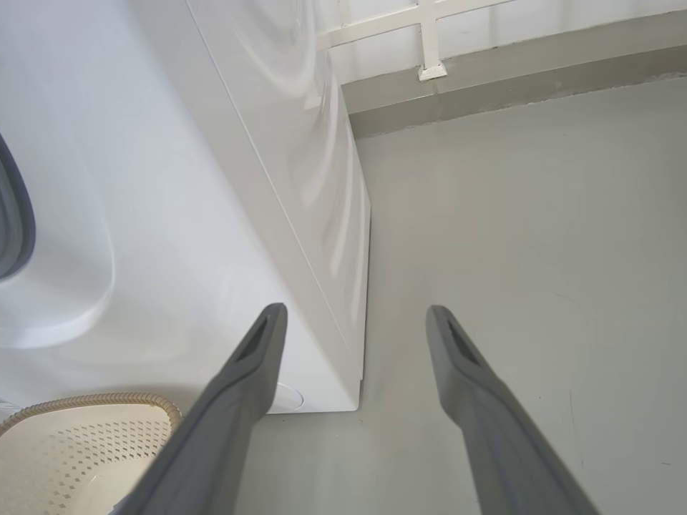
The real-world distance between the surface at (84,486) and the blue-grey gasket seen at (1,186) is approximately 44 cm.
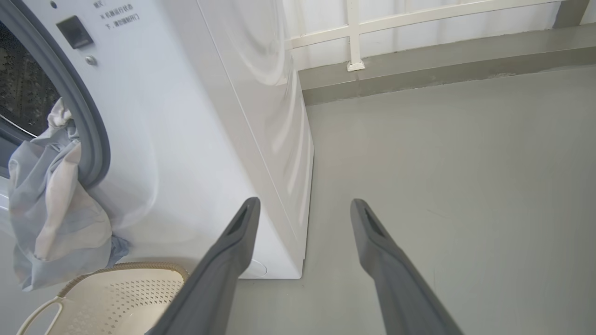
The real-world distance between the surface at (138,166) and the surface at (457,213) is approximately 55 cm.
